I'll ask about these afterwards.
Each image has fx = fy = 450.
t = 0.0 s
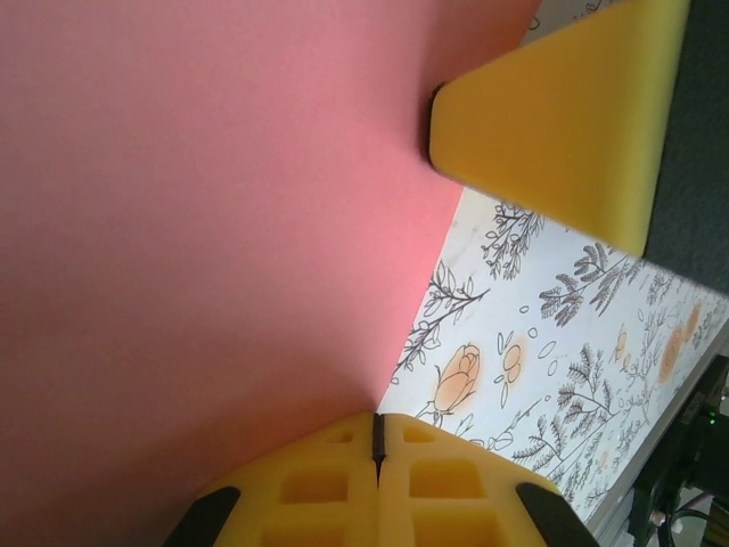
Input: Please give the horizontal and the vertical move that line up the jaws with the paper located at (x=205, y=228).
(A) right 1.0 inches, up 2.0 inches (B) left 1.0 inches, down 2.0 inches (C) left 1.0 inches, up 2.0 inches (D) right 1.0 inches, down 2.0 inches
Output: C
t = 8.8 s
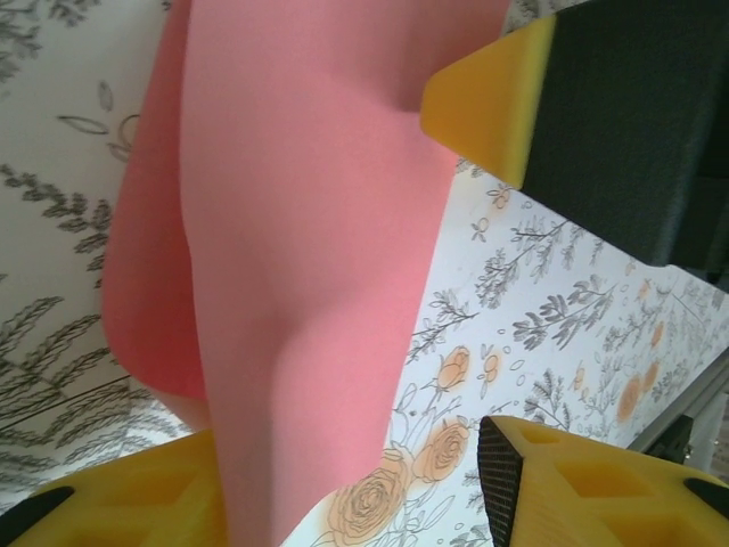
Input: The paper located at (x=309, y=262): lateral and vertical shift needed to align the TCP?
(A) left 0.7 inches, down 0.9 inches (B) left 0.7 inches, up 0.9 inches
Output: B
